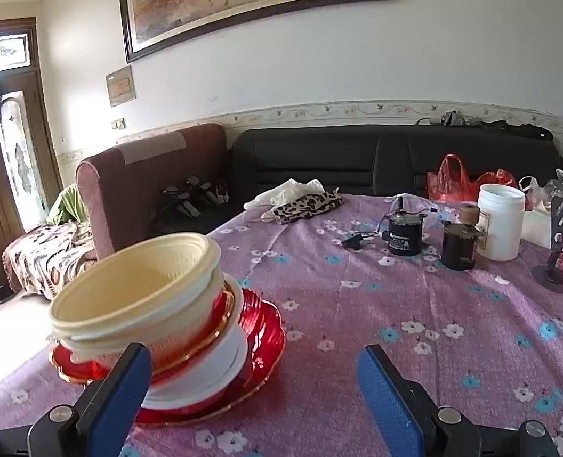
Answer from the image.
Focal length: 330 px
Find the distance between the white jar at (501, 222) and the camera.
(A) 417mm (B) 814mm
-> (A)
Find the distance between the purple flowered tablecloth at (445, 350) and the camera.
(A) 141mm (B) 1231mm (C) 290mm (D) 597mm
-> (C)
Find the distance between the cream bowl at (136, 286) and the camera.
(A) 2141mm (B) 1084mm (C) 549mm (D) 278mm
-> (D)
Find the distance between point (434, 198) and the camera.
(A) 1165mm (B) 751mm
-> (A)
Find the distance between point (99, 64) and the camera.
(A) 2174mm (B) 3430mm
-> (A)
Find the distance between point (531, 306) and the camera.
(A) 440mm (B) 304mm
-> (B)
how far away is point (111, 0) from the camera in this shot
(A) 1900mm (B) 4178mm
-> (A)
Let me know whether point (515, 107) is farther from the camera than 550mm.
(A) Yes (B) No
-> (A)
